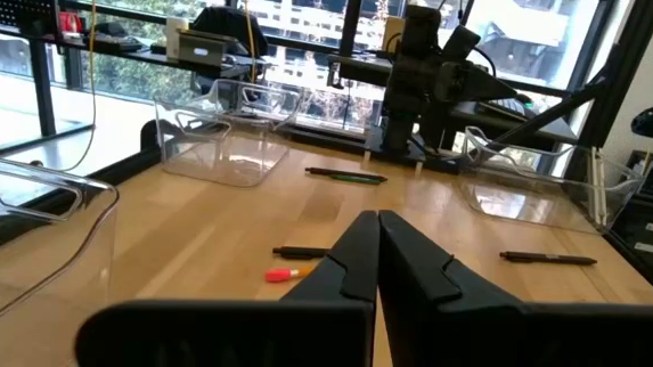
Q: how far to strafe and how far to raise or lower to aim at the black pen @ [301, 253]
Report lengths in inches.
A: left: 2.4, down: 7.4
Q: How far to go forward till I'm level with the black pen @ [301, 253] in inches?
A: 10.7
